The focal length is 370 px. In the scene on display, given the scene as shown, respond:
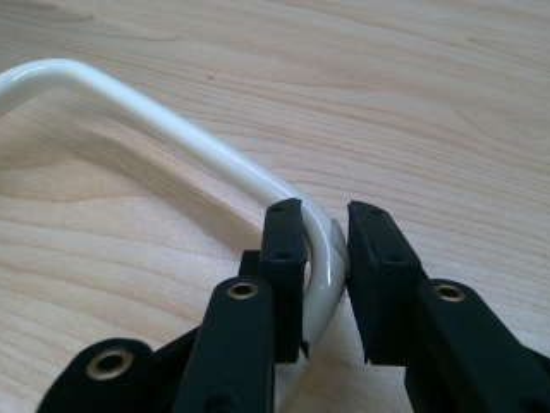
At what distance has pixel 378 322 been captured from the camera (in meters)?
0.074

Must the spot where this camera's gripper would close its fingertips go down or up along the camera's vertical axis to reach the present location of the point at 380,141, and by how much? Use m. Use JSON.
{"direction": "up", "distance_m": 0.036}

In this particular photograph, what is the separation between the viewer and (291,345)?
0.075m

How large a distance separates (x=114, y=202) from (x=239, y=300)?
11.1 centimetres

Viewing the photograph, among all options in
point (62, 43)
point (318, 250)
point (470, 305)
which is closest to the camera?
point (470, 305)

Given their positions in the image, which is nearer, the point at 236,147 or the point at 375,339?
the point at 375,339

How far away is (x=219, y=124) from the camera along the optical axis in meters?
0.180

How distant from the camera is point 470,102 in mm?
179

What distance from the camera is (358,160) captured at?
0.534 ft

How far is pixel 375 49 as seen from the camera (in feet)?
0.674

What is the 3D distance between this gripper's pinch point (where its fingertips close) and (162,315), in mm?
64

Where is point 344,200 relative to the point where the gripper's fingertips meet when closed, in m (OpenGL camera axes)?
(0.015, 0.009, -0.040)

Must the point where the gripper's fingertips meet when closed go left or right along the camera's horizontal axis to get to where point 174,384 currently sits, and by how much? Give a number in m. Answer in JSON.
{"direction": "left", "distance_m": 0.031}

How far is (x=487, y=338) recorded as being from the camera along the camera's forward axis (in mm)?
56

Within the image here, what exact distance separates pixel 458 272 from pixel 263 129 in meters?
0.103

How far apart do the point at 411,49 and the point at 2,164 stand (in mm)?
213

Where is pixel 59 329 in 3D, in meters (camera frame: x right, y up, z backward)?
(-0.074, -0.042, -0.131)

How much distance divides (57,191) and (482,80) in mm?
210

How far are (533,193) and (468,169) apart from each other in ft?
0.088

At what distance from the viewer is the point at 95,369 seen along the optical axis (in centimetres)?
5.6

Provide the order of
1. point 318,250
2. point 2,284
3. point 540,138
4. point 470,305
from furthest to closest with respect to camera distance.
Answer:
1. point 540,138
2. point 2,284
3. point 318,250
4. point 470,305

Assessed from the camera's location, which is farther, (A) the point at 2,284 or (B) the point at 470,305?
(A) the point at 2,284

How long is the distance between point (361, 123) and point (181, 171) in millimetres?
86

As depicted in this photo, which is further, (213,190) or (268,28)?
(268,28)

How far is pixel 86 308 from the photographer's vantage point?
0.440 ft

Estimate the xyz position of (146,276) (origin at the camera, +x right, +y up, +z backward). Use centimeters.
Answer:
(-4.7, -2.6, -13.9)

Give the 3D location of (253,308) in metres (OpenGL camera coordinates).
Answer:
(-0.004, -0.018, -0.065)
